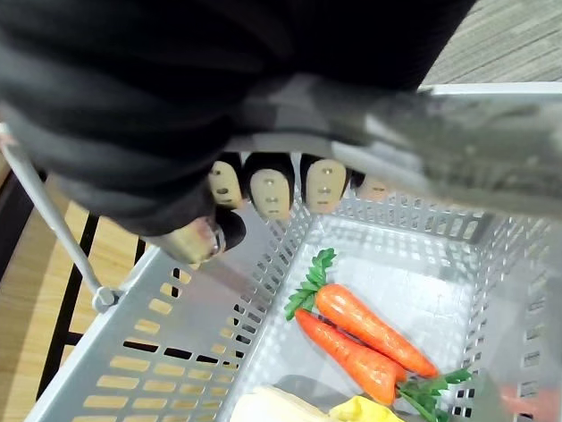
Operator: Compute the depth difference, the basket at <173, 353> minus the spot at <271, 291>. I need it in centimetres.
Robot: Looks like -10.8 cm.
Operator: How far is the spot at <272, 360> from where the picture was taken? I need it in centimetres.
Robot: Its depth is about 29.7 cm.
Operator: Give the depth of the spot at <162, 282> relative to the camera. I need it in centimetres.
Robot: Approximately 19.1 cm.
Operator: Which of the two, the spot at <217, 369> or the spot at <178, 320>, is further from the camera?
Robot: I'd go with the spot at <217, 369>.
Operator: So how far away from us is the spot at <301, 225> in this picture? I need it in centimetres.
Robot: It's roughly 35.6 cm from the lens.
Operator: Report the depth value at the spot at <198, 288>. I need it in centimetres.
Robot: Around 22.4 cm.
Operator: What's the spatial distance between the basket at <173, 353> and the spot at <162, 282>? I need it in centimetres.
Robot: It's about 7.3 cm.
